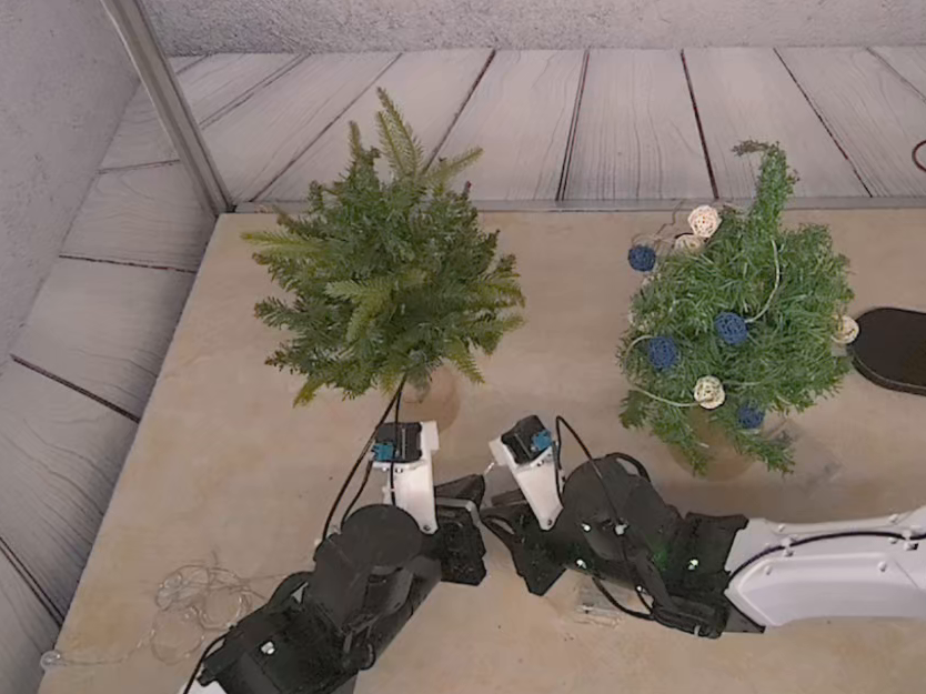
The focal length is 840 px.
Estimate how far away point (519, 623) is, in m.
0.853
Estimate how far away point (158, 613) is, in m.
0.849
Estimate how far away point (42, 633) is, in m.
0.864
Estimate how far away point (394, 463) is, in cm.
67.3
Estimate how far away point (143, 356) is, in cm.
105.7
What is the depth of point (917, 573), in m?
0.492
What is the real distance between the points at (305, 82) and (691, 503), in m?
0.728
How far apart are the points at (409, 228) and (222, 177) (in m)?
0.604
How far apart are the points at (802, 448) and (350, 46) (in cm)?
75.0
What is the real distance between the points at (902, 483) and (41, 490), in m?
0.922
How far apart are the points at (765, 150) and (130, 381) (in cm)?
81.7
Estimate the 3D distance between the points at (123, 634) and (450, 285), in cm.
49.0
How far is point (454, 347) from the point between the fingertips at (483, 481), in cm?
13.0
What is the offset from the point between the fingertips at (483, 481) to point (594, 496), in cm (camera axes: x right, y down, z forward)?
10.1, -2.5, -14.5
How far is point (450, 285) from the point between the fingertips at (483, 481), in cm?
18.9
